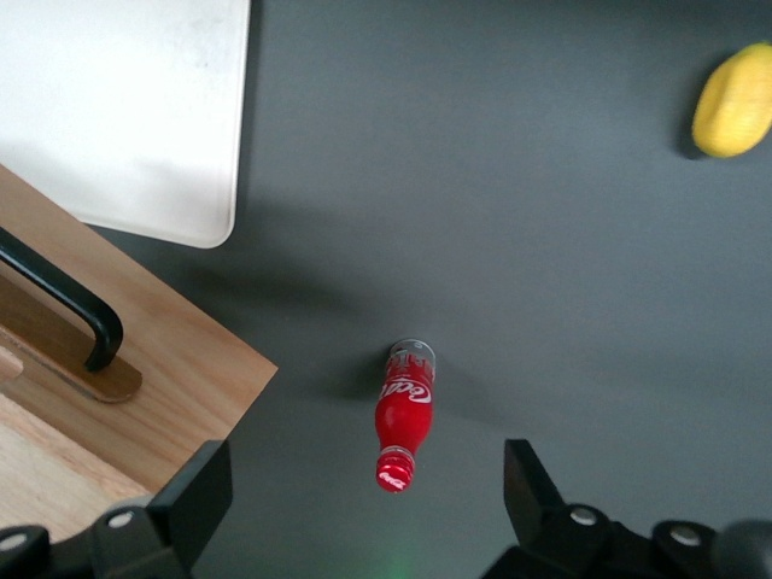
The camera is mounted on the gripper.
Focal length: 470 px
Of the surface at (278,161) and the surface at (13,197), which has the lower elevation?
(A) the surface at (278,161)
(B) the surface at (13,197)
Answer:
A
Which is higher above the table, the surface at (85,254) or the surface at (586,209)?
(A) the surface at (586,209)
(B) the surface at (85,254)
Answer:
B
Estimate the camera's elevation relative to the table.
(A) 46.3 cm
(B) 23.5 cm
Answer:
A
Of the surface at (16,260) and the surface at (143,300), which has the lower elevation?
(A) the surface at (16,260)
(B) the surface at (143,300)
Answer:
B
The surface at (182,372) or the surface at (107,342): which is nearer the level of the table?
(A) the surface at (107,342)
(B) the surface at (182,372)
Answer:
B
